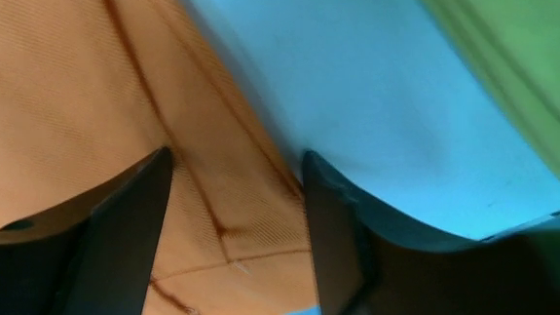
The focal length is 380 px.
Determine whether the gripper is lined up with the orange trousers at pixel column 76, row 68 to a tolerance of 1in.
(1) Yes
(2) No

(2)

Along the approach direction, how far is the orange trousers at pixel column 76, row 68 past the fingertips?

11mm.

